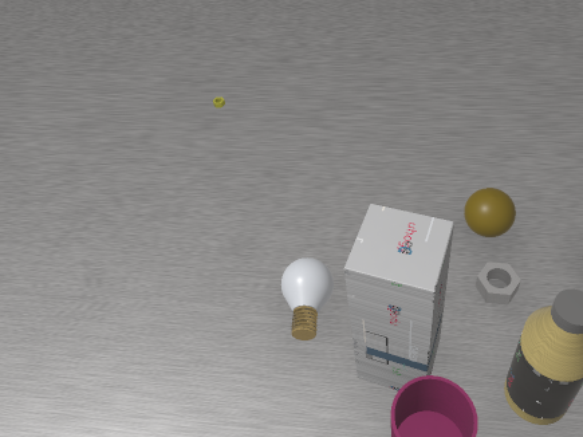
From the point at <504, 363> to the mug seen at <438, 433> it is 0.097 meters.
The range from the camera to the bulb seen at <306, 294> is 0.570 meters.
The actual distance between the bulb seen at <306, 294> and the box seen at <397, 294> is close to 0.177 meters.
